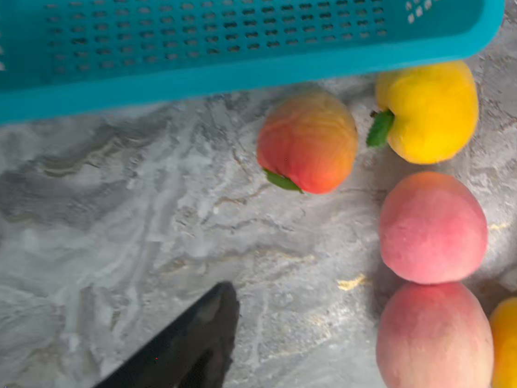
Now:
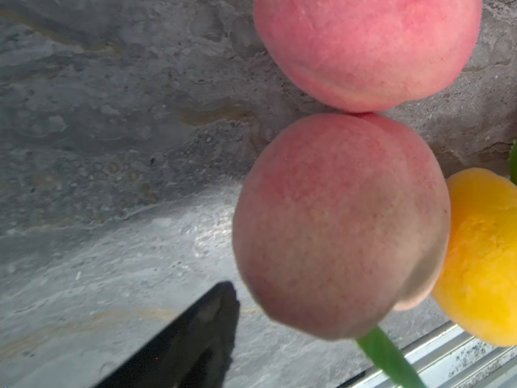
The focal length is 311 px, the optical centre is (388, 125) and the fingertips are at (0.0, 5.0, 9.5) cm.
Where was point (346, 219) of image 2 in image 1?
[433, 351]
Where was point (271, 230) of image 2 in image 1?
[399, 358]
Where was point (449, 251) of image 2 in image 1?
[496, 364]
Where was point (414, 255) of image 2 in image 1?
[470, 369]
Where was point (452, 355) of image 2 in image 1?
out of view
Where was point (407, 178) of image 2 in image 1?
[461, 324]
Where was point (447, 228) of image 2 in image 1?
[490, 351]
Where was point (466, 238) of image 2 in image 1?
[507, 355]
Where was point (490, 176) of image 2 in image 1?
out of view
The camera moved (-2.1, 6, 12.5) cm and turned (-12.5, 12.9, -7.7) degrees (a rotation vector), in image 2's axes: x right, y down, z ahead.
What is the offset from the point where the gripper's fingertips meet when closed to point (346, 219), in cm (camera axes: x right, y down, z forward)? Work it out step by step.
Match in image 1: (433, 351)
Lens distortion: small, but non-square pixels can throw off triangulation
Estimated depth ≈ 9.1 cm
Right of the camera = (x − centre x) × depth / focal length = (346 − 388) × 9.1 / 311 = -1.2 cm
Down from the camera = (y − centre y) × depth / focal length = (219 − 125) × 9.1 / 311 = 2.8 cm
Offset = (right, down, depth) − fingertips = (-1.2, 2.8, 9.1) − (0.0, 5.0, 9.5) = (-1.2, -2.2, -0.4) cm
Is that point where the fingertips would close? no
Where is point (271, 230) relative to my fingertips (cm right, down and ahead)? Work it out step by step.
Match in image 1: (399, 358)
Lens distortion: small, but non-square pixels can throw off triangulation
Estimated depth ≈ 9.1 cm
Right of the camera ≈ -3.4 cm
Down from the camera ≈ 2.9 cm
Offset = (right, down, depth) − fingertips = (-3.4, 2.9, 9.1) − (0.0, 5.0, 9.5) = (-3.4, -2.1, -0.4) cm
Is that point where the fingertips would close? no
